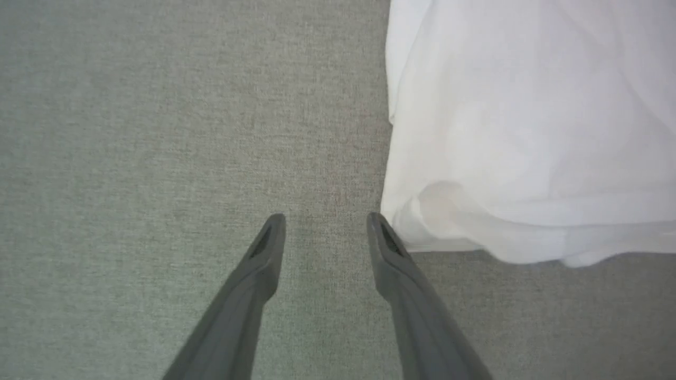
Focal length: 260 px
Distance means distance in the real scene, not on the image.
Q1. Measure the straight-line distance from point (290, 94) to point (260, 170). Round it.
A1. About 5 cm

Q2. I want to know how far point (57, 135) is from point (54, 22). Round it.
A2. About 7 cm

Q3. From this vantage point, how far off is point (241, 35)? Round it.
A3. About 15 cm

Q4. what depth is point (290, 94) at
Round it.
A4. About 15 cm

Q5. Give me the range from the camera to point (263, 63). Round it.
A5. About 15 cm

